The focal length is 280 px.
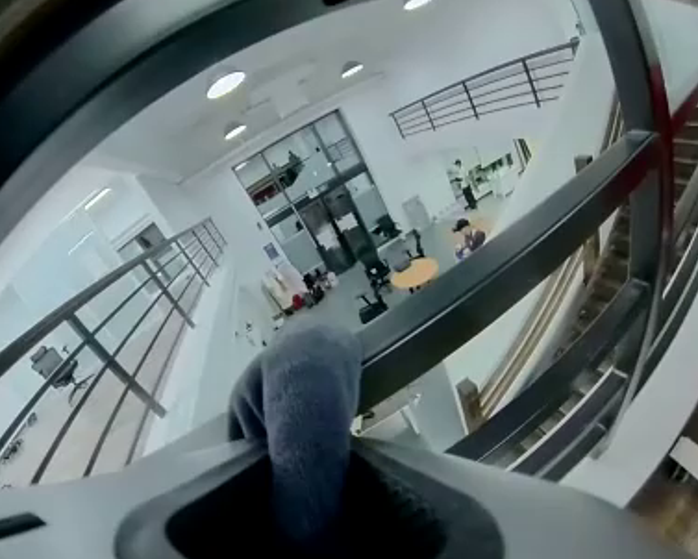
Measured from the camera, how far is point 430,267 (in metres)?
5.820

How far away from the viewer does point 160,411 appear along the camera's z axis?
1440 mm

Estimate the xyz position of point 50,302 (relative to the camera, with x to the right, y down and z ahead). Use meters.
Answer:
(-5.469, 0.334, 3.458)

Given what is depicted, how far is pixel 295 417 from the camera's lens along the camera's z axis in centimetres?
9.6

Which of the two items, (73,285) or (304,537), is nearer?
(304,537)

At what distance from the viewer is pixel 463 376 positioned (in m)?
2.694

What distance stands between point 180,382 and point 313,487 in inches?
86.06

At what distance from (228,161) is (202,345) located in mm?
6547

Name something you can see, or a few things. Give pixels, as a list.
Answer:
- dark blue-grey cloth (302, 389)

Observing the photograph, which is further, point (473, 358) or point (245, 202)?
point (245, 202)

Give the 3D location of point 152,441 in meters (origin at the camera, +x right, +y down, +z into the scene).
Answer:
(-1.126, 0.950, 1.234)

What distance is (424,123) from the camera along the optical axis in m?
7.173

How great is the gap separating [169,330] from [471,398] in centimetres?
310.9

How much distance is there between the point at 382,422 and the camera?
3663 mm

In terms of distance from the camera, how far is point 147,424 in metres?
1.276

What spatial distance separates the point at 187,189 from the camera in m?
6.802

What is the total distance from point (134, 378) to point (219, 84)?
3361 millimetres
